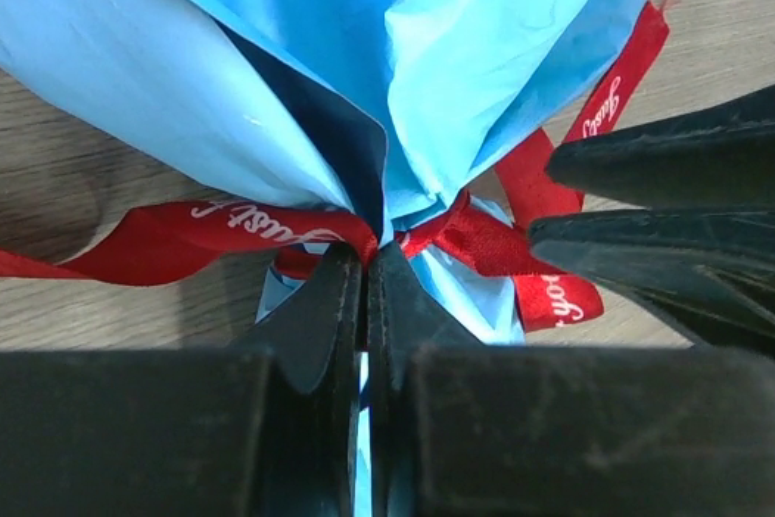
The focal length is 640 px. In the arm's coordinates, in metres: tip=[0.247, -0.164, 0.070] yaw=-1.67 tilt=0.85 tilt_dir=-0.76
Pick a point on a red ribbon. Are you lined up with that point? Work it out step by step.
Red ribbon: pixel (171, 237)
Spot straight below the gripper: (251, 189)
Gap right in the image ≈ -0.035 m
Gap up in the image ≈ 0.001 m
Image right, in the arm's axes = (cos(yaw), sin(yaw)) = (cos(-1.67), sin(-1.67)) = (-0.099, -0.995)
Image up, in the arm's axes = (-sin(yaw), cos(yaw)) = (0.995, -0.099)
Move = gap right × image right + gap up × image up = -0.035 × (-0.099, -0.995) + 0.001 × (0.995, -0.099) = (0.004, 0.035) m
Goal = tip + move = (0.247, -0.164) + (0.004, 0.035) = (0.251, -0.129) m
Length of the move = √(0.004² + 0.035²) = 0.035 m
Lined up (within 0.02 m)? 0.035 ≥ 0.02, so no
